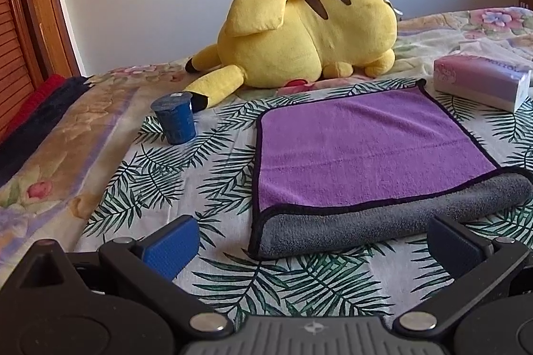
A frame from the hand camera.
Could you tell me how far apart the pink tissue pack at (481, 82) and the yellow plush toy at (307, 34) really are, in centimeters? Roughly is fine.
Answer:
Close to 34 cm.
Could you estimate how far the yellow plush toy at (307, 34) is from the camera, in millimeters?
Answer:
About 670 mm from the camera.
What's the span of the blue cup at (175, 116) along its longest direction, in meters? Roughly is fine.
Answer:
Around 0.08 m long.
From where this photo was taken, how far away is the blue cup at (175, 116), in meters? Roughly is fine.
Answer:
Depth: 0.48 m.
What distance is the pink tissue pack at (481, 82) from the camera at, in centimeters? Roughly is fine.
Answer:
I'd estimate 50 cm.
